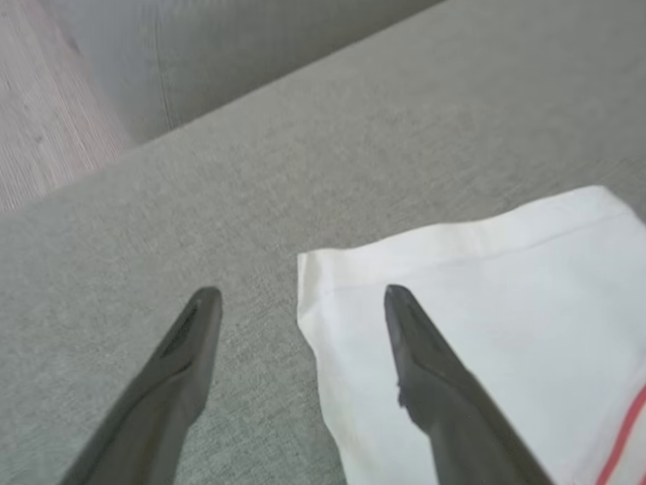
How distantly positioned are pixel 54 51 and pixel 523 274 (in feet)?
2.785

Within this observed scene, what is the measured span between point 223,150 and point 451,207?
11.2 centimetres

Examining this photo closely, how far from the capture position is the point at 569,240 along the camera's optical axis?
17.5 centimetres

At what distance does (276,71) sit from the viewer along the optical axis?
35.0cm

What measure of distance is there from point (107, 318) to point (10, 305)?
47 millimetres

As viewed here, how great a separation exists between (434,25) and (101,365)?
0.805 ft

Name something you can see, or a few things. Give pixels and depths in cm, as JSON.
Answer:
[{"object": "sleeve", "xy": [504, 297], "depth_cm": 16.4}]

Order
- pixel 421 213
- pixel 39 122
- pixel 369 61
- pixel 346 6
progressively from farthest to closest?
pixel 39 122, pixel 346 6, pixel 369 61, pixel 421 213

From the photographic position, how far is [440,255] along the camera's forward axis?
17.2 centimetres

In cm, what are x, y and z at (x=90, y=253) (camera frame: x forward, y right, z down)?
(17.9, -10.3, 0.5)

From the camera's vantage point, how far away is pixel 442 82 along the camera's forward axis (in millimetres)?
222

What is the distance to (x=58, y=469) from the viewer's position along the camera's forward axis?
0.453 ft

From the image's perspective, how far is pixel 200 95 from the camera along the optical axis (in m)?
0.342

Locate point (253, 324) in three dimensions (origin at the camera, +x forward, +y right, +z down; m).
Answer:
(0.162, -0.028, 0.032)

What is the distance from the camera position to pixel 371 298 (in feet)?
0.543

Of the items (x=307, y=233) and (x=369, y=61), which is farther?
(x=369, y=61)

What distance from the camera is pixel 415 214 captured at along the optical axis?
0.183 m

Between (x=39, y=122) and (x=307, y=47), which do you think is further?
(x=39, y=122)
